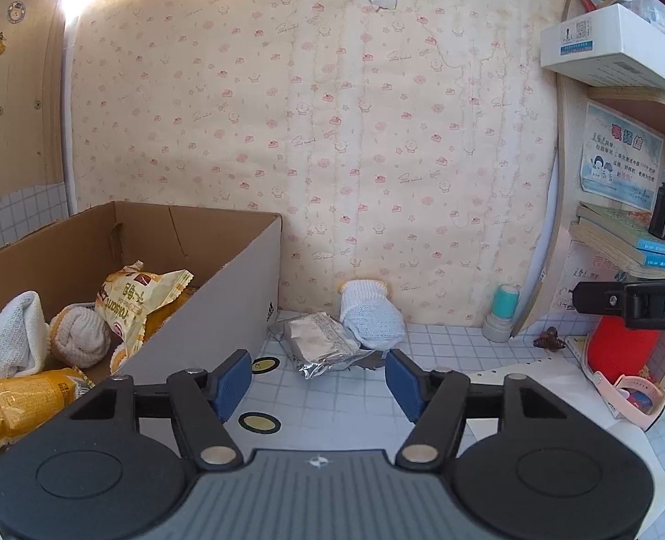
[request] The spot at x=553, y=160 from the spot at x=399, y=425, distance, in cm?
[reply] The vector from the spot at x=553, y=160 to the spot at x=399, y=425 has a length of 30.0 centimeters.
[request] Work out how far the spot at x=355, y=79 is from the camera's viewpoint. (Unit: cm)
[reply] The spot at x=355, y=79 appears at a camera distance of 28.3 centimeters.
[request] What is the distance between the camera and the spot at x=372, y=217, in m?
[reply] In this image, the depth of the spot at x=372, y=217 is roughly 0.339 meters.
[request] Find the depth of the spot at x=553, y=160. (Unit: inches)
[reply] The spot at x=553, y=160 has a depth from the camera of 11.4 inches.
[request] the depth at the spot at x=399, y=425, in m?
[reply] From the viewpoint of this photo, the spot at x=399, y=425 is 0.250 meters away.
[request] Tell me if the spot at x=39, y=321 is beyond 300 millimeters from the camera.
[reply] No
